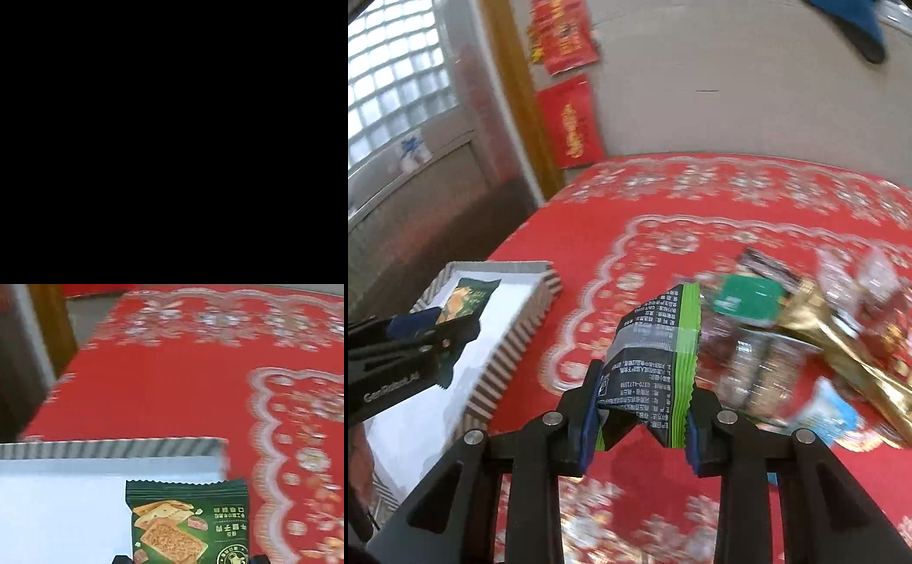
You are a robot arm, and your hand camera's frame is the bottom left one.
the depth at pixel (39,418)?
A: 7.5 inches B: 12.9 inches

B

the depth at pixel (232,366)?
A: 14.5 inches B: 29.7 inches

A

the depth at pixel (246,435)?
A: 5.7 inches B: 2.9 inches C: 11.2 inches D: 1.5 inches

C

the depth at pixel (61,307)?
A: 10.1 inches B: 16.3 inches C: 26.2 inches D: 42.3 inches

C

